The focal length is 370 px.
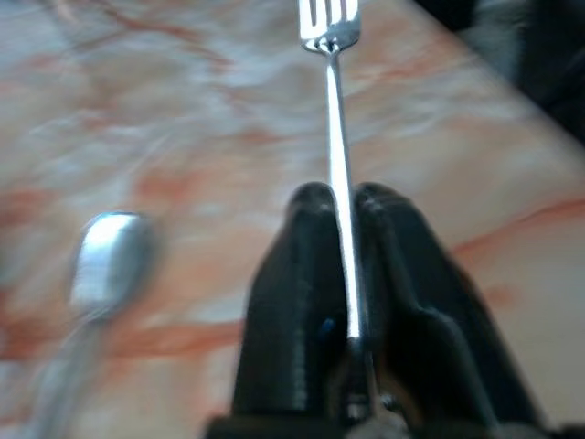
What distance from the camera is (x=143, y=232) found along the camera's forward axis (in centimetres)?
19.3

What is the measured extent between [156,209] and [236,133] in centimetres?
7.6

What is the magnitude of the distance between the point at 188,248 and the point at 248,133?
96mm

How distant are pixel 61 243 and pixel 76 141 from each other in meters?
0.115

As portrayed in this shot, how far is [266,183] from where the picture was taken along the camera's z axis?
213 mm

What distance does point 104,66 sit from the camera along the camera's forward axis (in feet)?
1.284

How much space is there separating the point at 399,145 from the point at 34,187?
24.8 centimetres

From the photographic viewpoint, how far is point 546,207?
0.543 feet

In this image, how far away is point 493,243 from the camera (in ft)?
0.517

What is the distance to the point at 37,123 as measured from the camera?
1.078ft

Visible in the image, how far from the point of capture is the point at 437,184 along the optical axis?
18.8 centimetres

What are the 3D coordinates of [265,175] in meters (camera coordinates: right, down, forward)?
(-0.016, -0.023, 0.218)

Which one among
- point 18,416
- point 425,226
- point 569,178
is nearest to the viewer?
point 425,226

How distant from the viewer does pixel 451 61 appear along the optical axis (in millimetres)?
265

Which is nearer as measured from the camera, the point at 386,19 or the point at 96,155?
the point at 96,155

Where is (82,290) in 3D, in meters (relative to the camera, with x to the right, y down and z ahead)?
(-0.093, 0.034, 0.164)

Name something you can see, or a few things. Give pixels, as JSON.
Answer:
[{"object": "fork", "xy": [335, 110]}]

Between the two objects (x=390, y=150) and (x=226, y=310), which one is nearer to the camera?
(x=226, y=310)
